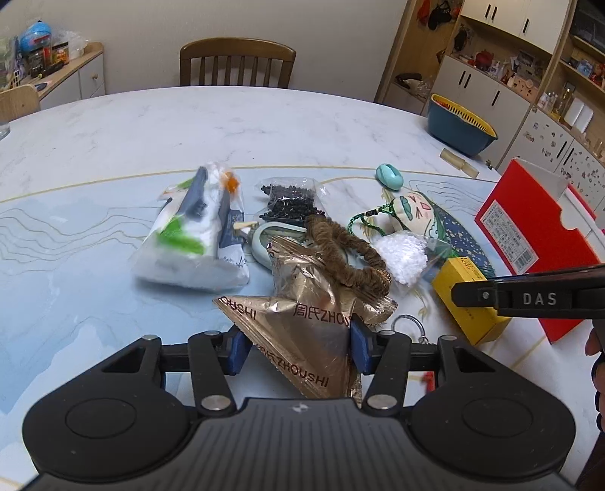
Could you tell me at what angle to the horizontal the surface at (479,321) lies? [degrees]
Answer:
89
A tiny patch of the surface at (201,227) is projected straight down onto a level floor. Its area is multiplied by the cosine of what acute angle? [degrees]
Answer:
27
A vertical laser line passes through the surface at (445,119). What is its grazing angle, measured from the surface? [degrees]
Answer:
20
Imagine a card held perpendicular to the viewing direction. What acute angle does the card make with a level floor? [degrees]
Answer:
44
